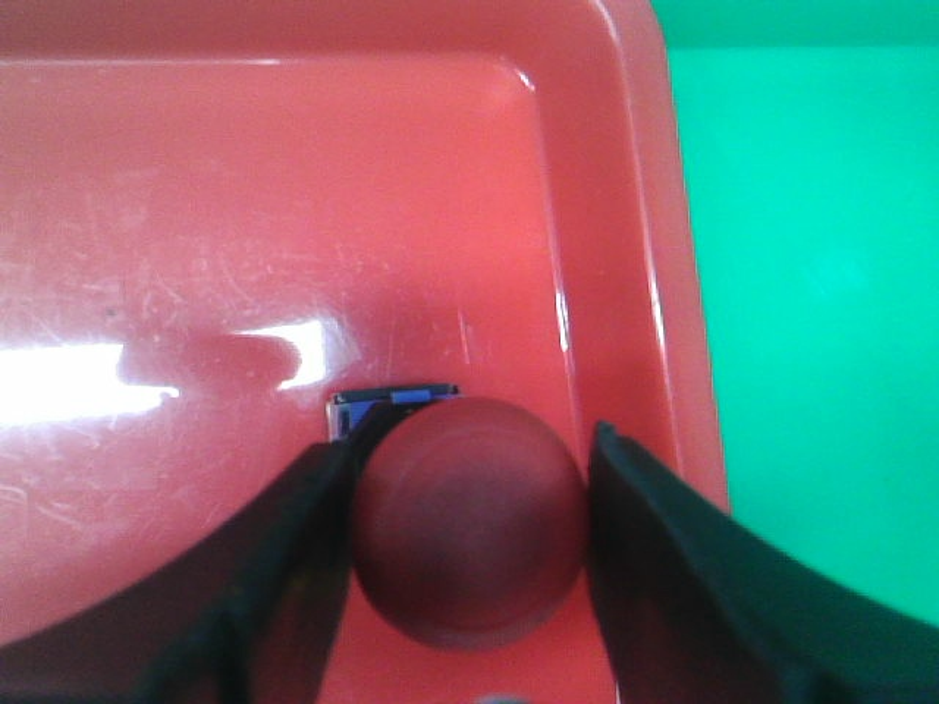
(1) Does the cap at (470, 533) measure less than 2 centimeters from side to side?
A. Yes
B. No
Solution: B.
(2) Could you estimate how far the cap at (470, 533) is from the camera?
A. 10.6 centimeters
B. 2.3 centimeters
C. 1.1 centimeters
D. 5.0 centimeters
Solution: A.
